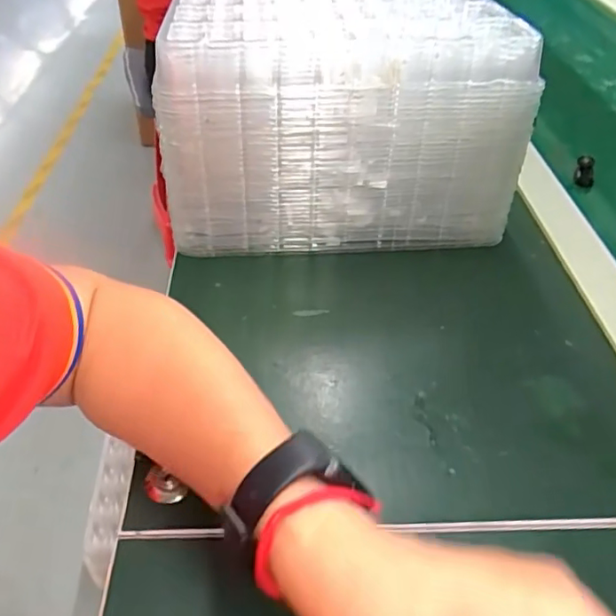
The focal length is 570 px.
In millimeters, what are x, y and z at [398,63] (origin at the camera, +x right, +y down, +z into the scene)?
(58, -157, 363)

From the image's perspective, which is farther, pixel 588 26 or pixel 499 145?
pixel 588 26

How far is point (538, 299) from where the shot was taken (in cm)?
47.5

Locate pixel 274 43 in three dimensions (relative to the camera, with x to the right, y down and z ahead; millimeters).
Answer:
(-21, -167, 355)

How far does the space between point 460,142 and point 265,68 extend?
148mm

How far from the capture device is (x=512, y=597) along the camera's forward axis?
17.4 centimetres

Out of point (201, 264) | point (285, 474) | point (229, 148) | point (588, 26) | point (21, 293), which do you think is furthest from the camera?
point (588, 26)

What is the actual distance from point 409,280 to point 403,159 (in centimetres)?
10.4

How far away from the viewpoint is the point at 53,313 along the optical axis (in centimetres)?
26.8

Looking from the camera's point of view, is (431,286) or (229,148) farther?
(431,286)

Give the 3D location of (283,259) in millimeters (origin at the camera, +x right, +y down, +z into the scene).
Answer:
(-19, -38, 451)

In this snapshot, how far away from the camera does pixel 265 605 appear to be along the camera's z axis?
266mm

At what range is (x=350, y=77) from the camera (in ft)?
1.196

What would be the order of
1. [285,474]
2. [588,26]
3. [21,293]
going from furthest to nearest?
[588,26]
[21,293]
[285,474]

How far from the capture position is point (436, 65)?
0.366 metres

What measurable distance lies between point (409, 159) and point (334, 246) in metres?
0.087

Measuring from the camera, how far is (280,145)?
0.389 metres

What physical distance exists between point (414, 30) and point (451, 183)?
0.367ft

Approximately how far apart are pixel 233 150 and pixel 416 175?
5.28 inches

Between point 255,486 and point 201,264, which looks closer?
point 255,486

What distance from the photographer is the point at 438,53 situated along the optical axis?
363 millimetres

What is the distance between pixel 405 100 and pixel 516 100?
7.9cm

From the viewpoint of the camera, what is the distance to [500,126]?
404mm
